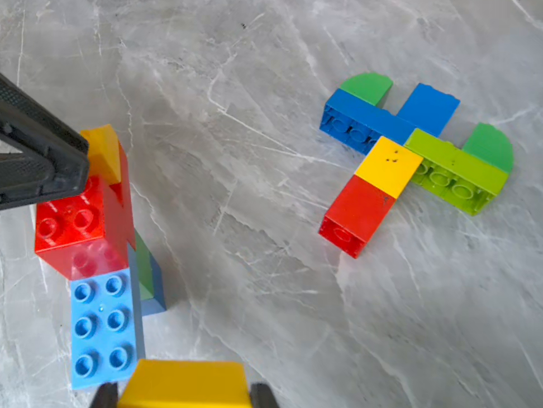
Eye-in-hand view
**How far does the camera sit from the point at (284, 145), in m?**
0.335

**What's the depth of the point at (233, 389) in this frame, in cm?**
9.2

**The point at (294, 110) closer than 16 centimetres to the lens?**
No

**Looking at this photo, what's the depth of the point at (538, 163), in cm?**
33.9

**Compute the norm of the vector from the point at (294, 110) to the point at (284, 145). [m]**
0.037

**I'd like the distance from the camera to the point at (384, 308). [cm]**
28.3

